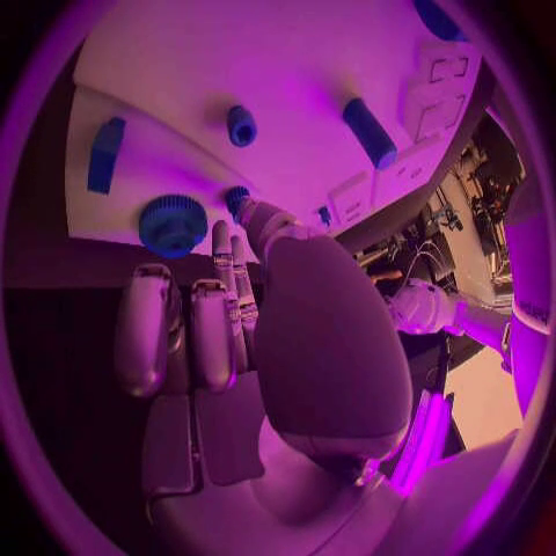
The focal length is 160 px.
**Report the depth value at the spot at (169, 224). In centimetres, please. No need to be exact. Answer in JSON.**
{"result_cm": 11}

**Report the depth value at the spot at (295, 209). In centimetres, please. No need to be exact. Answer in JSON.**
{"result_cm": 18}

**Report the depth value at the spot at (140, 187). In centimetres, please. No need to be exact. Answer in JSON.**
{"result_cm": 8}

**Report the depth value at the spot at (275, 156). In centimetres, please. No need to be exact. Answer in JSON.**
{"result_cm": 10}

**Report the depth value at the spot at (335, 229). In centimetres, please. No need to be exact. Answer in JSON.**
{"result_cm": 29}

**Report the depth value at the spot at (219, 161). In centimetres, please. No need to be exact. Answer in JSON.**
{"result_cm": 9}

